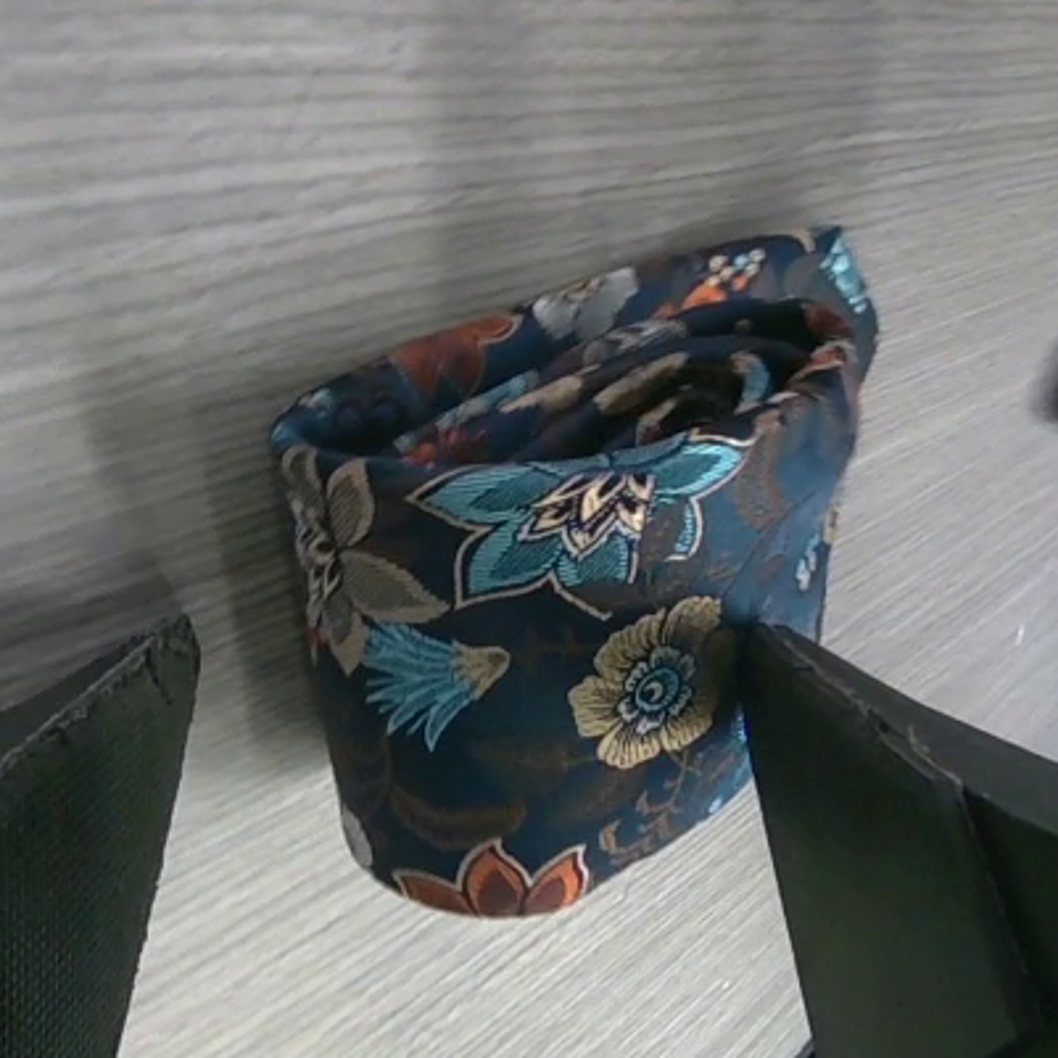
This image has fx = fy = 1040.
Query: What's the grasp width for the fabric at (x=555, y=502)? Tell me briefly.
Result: 7.8 cm wide.
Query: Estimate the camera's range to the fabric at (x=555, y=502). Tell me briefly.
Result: 12.3 cm, roughly.
